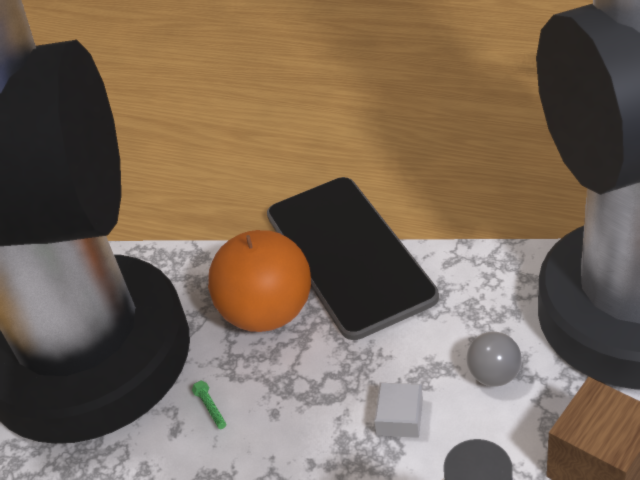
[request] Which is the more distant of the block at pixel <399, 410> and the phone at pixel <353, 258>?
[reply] the phone
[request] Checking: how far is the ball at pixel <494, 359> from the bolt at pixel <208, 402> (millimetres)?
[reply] about 184 mm
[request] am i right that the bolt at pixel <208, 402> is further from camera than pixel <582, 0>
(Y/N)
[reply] N
